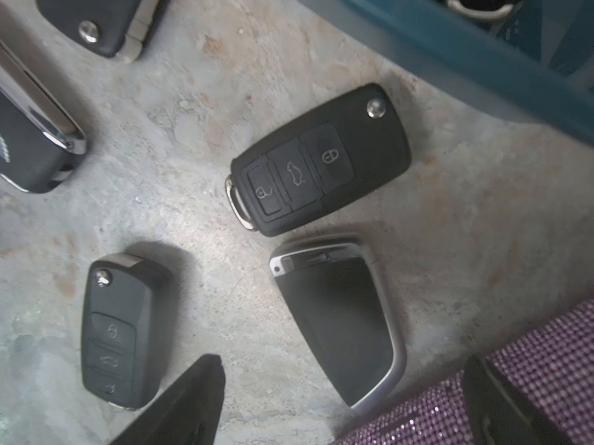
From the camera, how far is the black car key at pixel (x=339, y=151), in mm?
103 millimeters.
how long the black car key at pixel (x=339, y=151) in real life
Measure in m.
0.072 meters.
